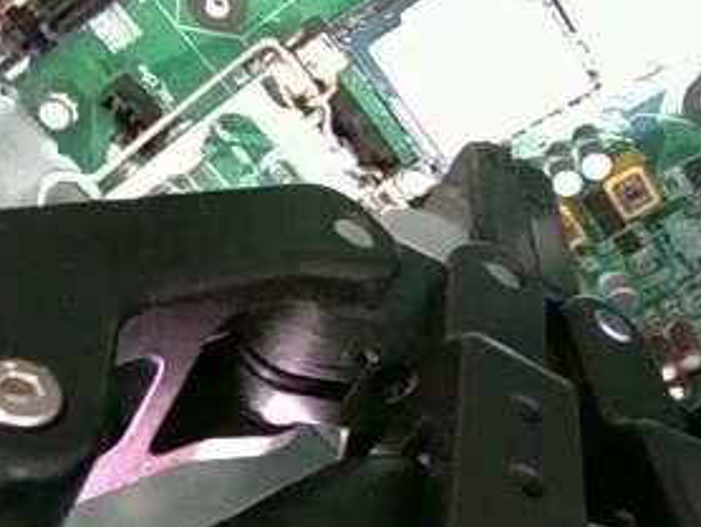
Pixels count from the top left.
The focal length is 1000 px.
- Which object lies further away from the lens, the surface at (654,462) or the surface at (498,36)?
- The surface at (498,36) is farther.
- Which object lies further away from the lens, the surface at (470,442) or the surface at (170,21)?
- The surface at (170,21) is farther.
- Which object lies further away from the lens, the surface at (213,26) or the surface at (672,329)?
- The surface at (672,329) is farther.
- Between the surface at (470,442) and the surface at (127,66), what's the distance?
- Close to 15.5 cm.
